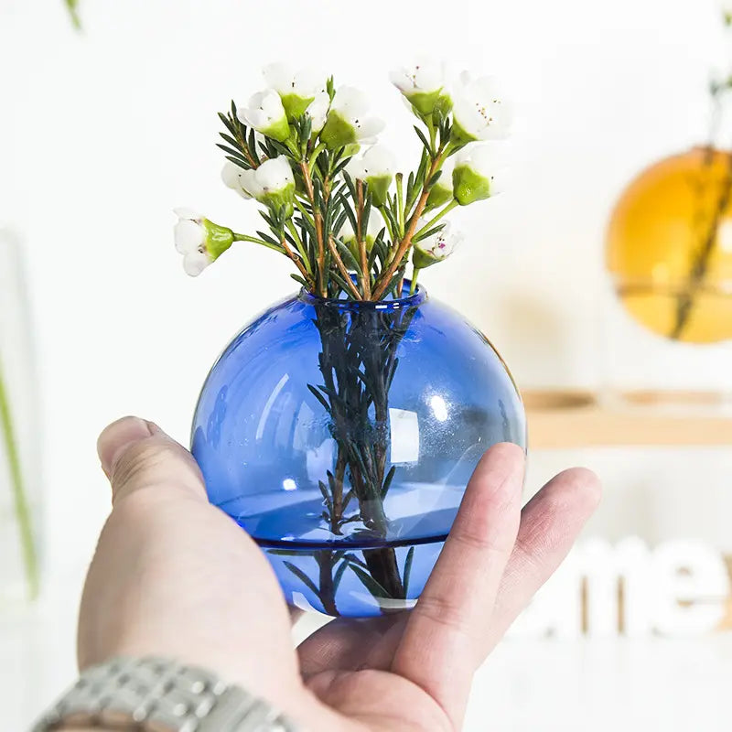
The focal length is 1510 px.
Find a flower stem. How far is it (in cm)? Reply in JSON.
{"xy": [410, 229], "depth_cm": 39.0}
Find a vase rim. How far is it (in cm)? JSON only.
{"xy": [368, 303], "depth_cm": 38.9}
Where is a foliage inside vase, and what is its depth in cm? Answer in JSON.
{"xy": [353, 336], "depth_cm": 38.6}
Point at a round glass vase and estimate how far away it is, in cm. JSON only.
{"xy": [351, 442], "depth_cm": 37.9}
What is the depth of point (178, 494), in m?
0.38
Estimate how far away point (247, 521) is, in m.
0.39
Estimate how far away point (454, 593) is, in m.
0.39
